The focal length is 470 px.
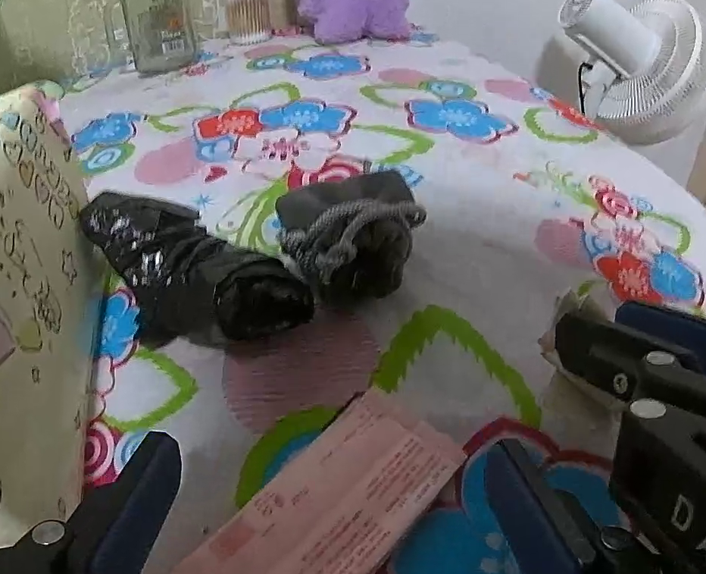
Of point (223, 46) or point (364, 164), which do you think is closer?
point (364, 164)

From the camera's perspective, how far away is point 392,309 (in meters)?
0.183

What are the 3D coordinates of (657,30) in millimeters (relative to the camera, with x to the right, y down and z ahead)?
(497, -421, 550)

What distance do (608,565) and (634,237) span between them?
0.678 ft

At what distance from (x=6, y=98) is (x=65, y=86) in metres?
0.470

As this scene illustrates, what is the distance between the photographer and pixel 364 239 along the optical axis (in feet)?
0.530

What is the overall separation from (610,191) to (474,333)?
6.19 inches

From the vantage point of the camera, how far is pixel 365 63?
1.411 feet

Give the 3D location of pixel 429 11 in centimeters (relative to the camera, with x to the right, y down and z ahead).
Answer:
(12.5, -43.7, 64.1)

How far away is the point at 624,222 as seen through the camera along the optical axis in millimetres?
228

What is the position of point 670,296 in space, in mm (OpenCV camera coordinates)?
(152, 2, 186)

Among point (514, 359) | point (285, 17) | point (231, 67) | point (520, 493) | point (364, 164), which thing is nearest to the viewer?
point (520, 493)

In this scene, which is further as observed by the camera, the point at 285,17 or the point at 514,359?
the point at 285,17

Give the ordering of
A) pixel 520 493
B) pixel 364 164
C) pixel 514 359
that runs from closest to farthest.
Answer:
1. pixel 520 493
2. pixel 514 359
3. pixel 364 164

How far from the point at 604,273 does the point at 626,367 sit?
0.365 ft

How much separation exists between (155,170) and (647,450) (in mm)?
297

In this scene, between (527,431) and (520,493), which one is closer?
(520,493)

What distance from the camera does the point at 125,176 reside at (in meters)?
0.278

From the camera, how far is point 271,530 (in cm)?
11.2

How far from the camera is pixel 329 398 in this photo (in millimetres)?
154

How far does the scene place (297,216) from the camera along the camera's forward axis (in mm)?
184

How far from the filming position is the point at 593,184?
257 mm

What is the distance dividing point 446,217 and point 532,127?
14.9cm
